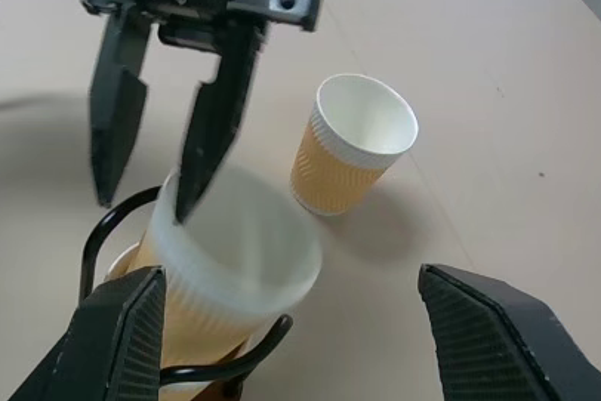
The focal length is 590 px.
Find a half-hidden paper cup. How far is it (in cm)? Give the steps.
Pixel: (361, 127)
Edge pixels: (312, 113), (378, 177)
Apparent size = √((378 − 312)² + (177 − 113)²) = 92 px
Real size ≈ 6.1 cm
Distance = focal length × real size / apparent size = 590 × 6.1 / 92 = 39.1 cm
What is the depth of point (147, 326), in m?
0.086
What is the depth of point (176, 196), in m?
0.219
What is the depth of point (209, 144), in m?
0.213
